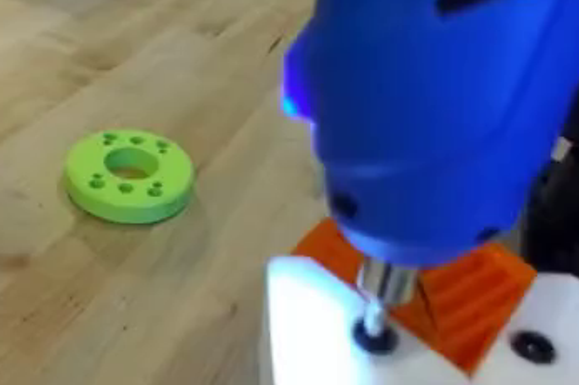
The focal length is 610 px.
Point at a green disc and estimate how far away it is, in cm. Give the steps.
Pixel: (130, 174)
Opposite edges: (64, 176), (192, 176)
Size in the image = 192 − 64 = 128 px
Real size ≈ 8.7 cm
Depth = focal length × real size ÷ size in the image = 610 × 8.7 ÷ 128 = 41.5 cm
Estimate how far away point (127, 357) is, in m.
0.327
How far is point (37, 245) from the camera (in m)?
0.377
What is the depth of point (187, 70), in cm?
59.2
